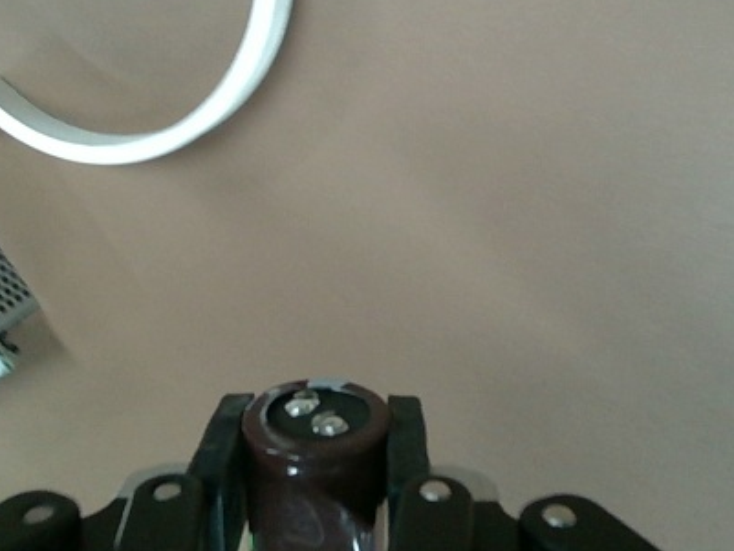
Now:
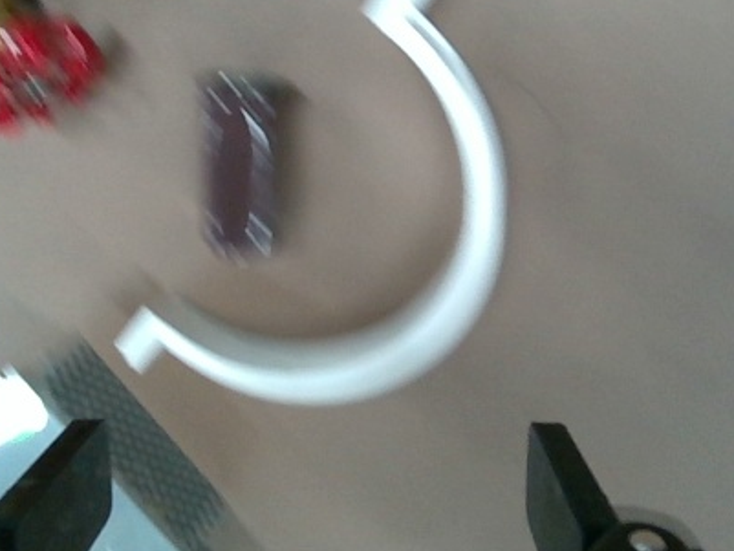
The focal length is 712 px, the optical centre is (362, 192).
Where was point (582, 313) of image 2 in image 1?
[364, 102]
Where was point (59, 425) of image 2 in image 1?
out of view
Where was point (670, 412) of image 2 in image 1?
[442, 210]
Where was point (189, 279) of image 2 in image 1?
[10, 56]
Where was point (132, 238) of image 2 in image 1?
out of view
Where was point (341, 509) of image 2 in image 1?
[141, 310]
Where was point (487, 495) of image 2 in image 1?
[276, 296]
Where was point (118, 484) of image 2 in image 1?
out of view
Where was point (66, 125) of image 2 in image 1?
out of view
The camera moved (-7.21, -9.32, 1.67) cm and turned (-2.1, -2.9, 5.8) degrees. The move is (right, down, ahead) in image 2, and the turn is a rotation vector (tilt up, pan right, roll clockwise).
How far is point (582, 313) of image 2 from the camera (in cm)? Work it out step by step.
Same point in image 1: (364, 102)
Lens distortion: small
Without the rotation = (364, 102) rotated by (2.1, 2.9, -5.8) degrees = (390, 74)
Disparity in y = 74 − 313 = -239 px
Pixels from centre = 74 − 192 = -118 px
Depth = (focal length × move down − pixels from centre × move ahead) / disparity = (712 × (-9.32) − (-118) × 1.67) / (-239) = (-6635.84 − (-197.06)) / (-239) = -6438.78 / (-239) = 26.9 cm
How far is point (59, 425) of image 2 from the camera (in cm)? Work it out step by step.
Same point in image 1: out of view, so can't triangulate
Depth ≈ 29.4 cm
